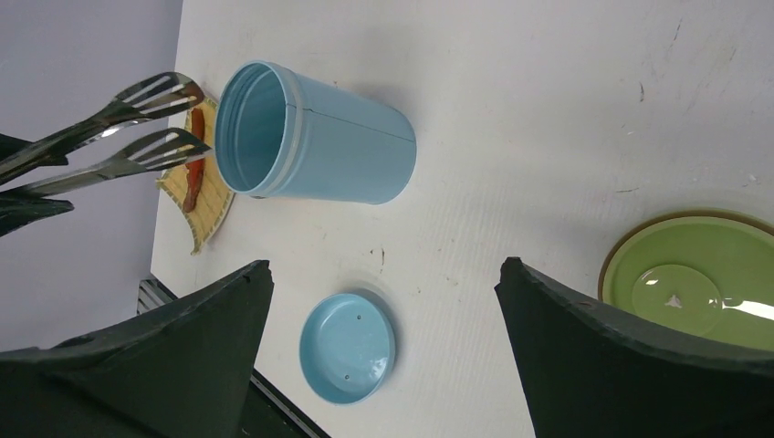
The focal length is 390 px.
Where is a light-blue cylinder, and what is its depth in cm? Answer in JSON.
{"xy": [315, 143], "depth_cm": 29.4}
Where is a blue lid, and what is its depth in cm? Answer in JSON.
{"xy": [348, 338], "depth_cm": 43.4}
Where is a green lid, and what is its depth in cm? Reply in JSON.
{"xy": [686, 277], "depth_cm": 24.4}
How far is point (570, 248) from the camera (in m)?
0.297
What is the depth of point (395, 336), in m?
0.405
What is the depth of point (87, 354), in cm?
6.3
